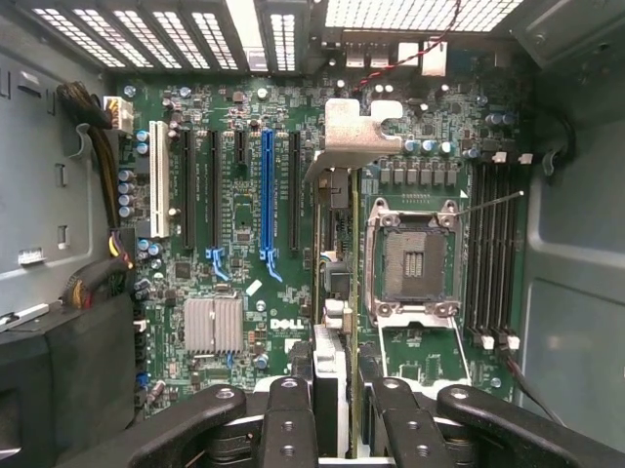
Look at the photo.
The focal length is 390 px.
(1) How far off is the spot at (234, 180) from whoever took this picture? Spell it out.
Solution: Thirty centimetres
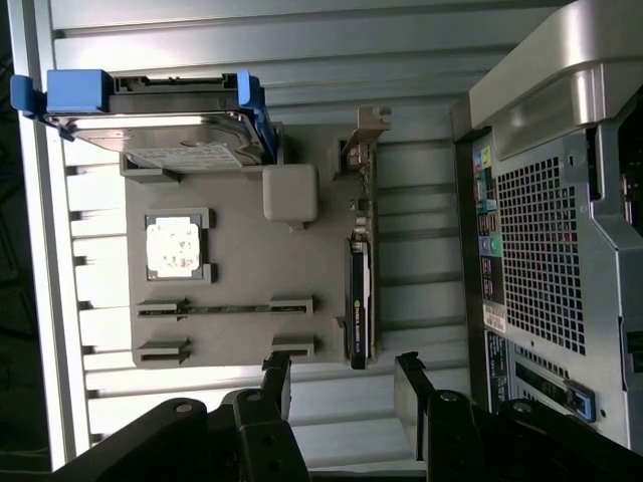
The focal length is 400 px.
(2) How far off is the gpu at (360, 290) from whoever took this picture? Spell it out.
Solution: Twenty-seven centimetres
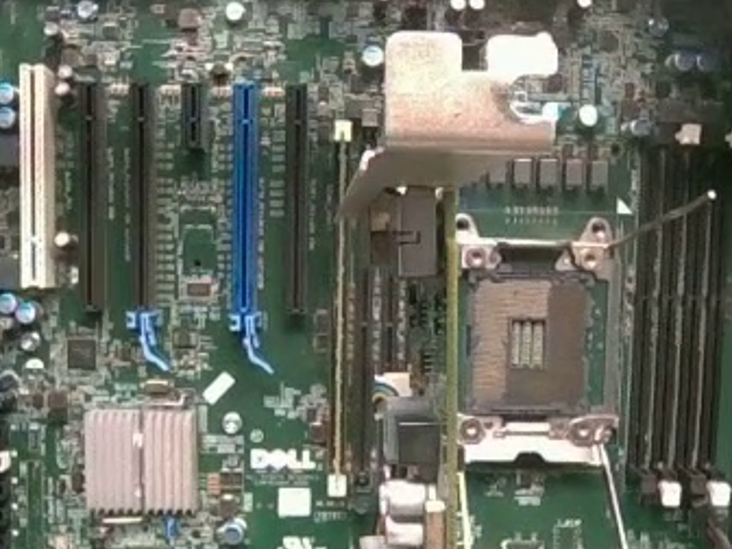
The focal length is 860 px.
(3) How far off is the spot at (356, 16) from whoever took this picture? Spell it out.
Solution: Thirty-five centimetres
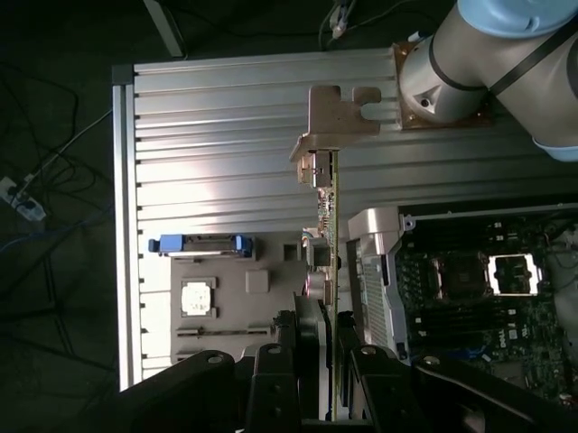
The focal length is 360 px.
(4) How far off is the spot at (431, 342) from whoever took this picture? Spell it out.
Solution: Fifty-four centimetres
